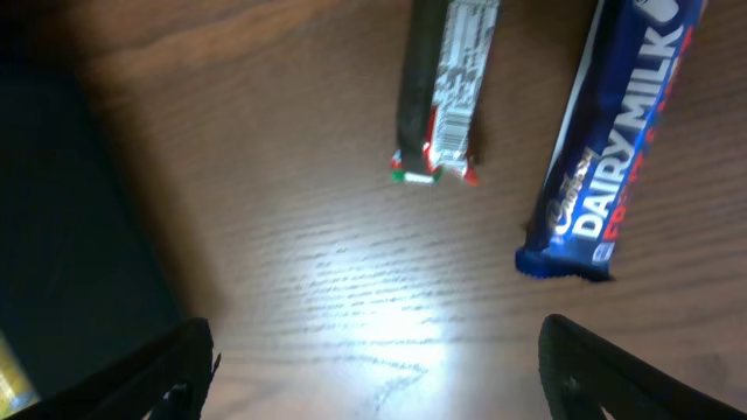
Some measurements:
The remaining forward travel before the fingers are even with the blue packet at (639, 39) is 5.9 centimeters.
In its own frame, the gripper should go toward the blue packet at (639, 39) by 8.5 centimeters right and 7.1 centimeters up.
